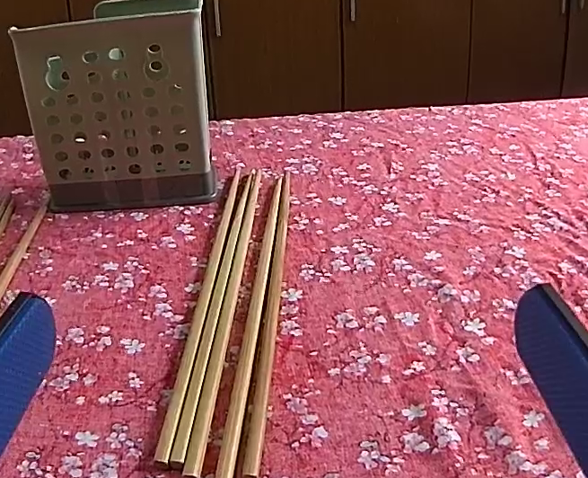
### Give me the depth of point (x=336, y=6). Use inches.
approximately 57.0 inches

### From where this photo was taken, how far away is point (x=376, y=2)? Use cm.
approximately 145.7 centimeters

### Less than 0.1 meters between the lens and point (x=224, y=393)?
no

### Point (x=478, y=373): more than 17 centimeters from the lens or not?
yes

